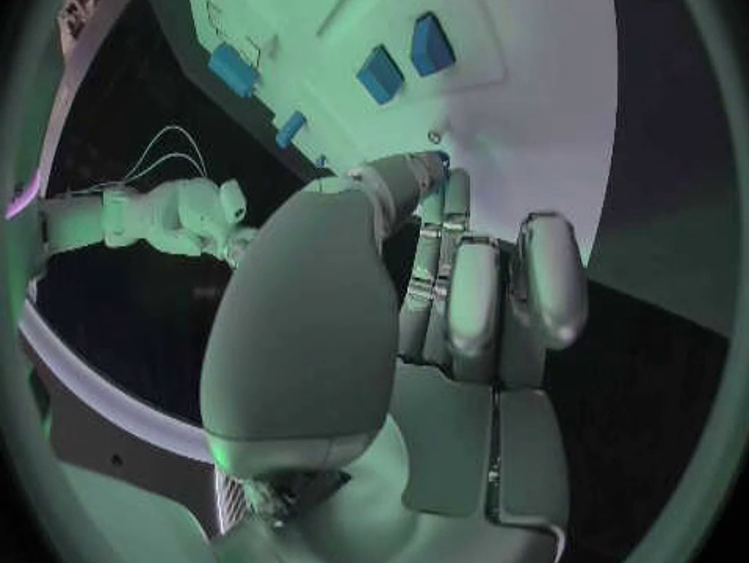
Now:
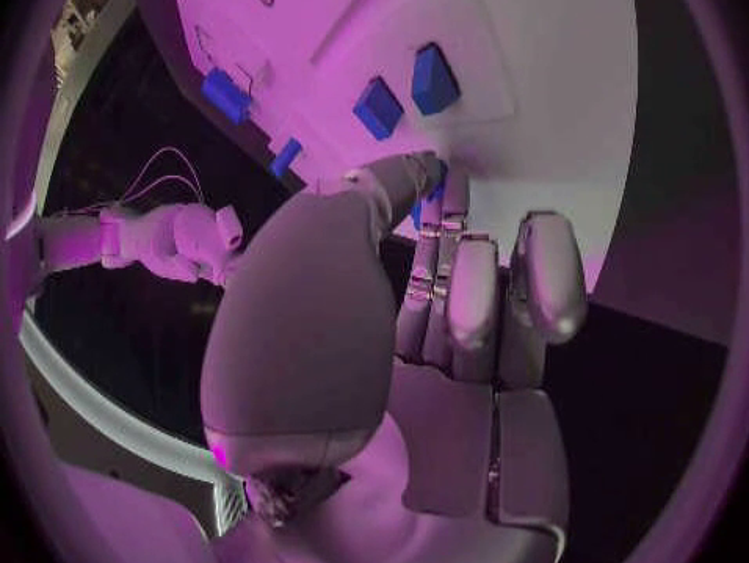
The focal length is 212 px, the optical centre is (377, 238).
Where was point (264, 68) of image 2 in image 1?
[271, 41]
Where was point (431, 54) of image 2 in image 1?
[429, 22]
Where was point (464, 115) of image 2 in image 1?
[459, 78]
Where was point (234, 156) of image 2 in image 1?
[237, 133]
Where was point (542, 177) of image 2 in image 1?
[535, 144]
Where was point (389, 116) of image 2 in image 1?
[390, 82]
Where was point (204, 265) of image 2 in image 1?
[208, 239]
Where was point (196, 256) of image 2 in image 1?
[200, 229]
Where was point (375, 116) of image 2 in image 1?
[377, 81]
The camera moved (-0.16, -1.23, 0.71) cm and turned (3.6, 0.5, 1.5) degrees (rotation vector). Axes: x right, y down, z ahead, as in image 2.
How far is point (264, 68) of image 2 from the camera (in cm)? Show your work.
In image 1: (271, 41)
Lens distortion: too large to triangulate
Estimated depth ≈ 13.9 cm
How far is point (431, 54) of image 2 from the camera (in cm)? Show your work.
In image 1: (429, 22)
Lens distortion: too large to triangulate
Estimated depth ≈ 6.9 cm
